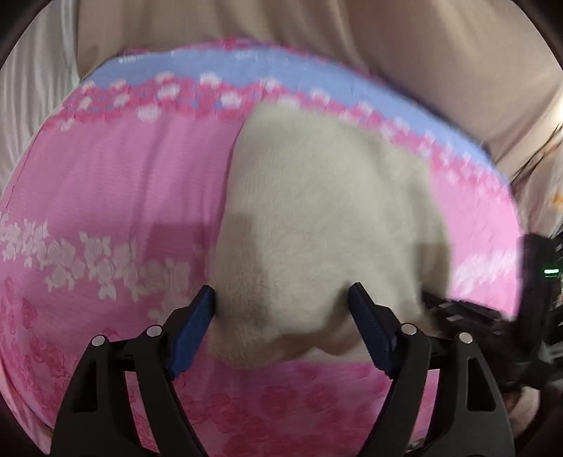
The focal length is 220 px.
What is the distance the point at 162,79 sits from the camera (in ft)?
0.795

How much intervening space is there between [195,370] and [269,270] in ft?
0.333

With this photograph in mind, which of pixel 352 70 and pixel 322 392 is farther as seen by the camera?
pixel 352 70

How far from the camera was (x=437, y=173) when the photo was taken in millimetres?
324

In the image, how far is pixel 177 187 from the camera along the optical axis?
0.183 meters

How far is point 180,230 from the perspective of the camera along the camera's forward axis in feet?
0.558

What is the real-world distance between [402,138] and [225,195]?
33.9cm

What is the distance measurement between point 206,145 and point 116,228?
0.411ft

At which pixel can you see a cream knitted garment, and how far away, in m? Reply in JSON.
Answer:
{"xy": [317, 218], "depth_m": 0.146}

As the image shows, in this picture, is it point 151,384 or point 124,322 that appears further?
point 124,322

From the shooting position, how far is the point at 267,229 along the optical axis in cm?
13.4

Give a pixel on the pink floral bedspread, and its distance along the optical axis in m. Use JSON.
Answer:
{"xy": [116, 183], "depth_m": 0.165}

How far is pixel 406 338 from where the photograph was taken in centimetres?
7.0

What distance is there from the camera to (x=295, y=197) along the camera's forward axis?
0.488ft

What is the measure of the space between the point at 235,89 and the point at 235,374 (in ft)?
1.120

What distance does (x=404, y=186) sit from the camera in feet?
0.665

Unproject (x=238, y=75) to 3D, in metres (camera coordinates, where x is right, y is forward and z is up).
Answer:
(-0.073, 0.283, 0.253)

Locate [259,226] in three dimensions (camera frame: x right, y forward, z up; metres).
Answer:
(-0.014, 0.134, 0.002)

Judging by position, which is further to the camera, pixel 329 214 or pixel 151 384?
pixel 329 214
